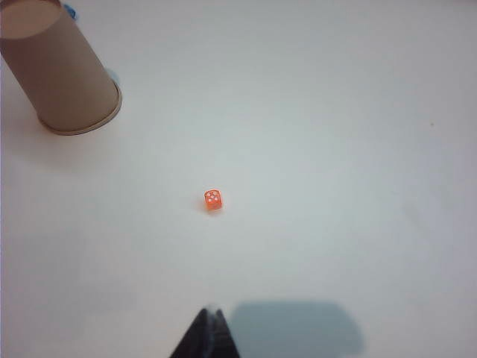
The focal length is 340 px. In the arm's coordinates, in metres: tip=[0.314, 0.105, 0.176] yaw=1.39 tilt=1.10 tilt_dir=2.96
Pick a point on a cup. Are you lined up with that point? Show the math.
Cup: at (63, 74)
Where the gripper would land if lowered straight down: (230, 354)
Error right in the picture ≈ -0.132 m
Error up in the picture ≈ 0.181 m
Picture right, in the arm's axes = (cos(yaw), sin(yaw)) = (cos(1.39), sin(1.39)) = (0.180, 0.984)
Picture up, in the arm's axes = (-sin(yaw), cos(yaw)) = (-0.984, 0.180)
Move = error right × picture right + error up × picture up = -0.132 × (0.180, 0.984) + 0.181 × (-0.984, 0.180) = (-0.202, -0.097) m
New position = tip + move = (0.314, 0.105) + (-0.202, -0.097) = (0.112, 0.008) m
Distance to move = √((-0.202)² + (-0.097)²) = 0.224 m
Lined up (within 0.02 m)? 0.224 ≥ 0.02, so no
